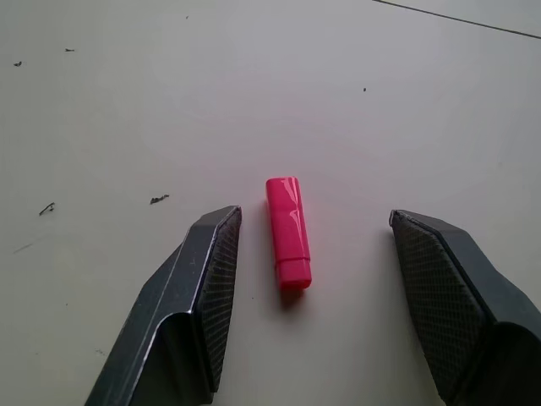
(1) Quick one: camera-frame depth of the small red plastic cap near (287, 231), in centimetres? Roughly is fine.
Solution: It's roughly 9 cm from the lens.
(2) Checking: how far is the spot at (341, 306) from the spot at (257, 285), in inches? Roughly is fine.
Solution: Best guess: 1 in.
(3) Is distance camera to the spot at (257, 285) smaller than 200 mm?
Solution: Yes.
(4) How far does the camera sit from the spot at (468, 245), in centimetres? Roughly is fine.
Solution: 7 cm or so.
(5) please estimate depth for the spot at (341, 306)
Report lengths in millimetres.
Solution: Roughly 94 mm.
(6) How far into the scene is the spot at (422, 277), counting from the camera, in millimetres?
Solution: I'd say 80 mm.
